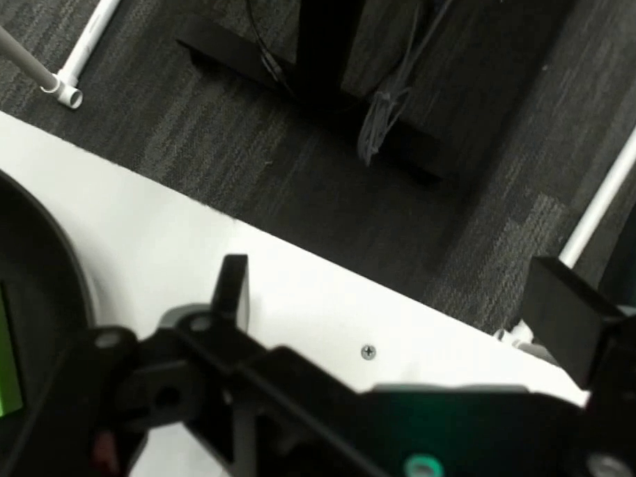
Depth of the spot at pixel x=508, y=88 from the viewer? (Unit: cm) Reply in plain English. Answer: The z-distance from the camera to the spot at pixel x=508, y=88 is 110.7cm.
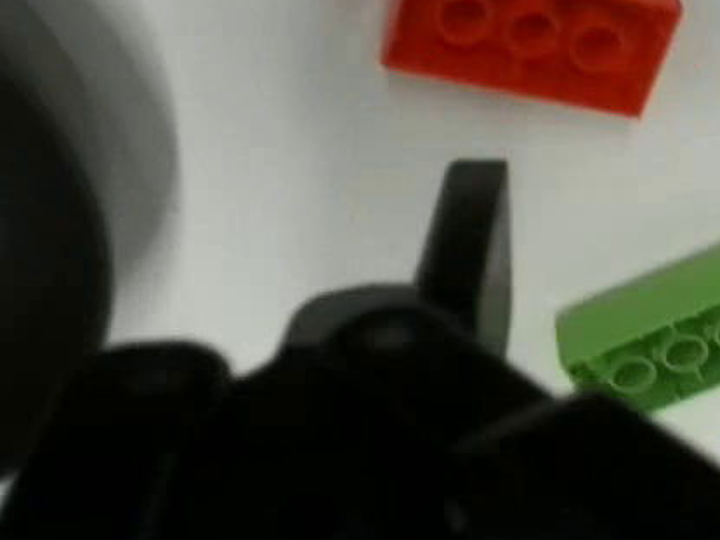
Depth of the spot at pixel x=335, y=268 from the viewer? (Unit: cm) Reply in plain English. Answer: The z-distance from the camera to the spot at pixel x=335, y=268 is 36.5cm.
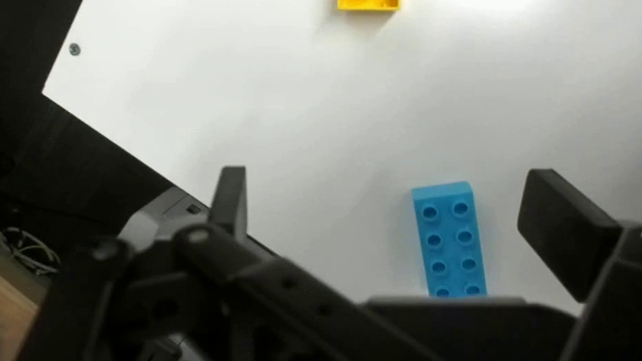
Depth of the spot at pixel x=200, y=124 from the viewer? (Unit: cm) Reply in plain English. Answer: The z-distance from the camera to the spot at pixel x=200, y=124 is 30.7cm.
